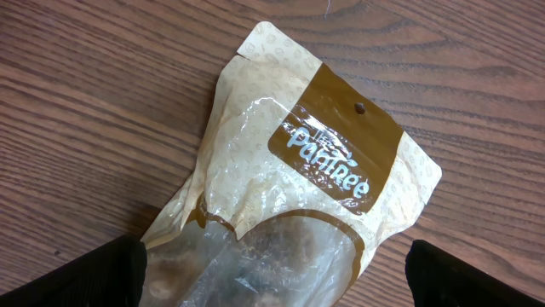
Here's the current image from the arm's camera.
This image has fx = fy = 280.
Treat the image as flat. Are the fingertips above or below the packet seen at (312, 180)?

In the image, the fingertips are below the packet seen at (312, 180).

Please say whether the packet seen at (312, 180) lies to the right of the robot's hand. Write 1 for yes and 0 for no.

1

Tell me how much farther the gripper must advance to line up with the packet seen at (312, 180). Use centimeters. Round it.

Roughly 6 centimeters ahead of the tips.

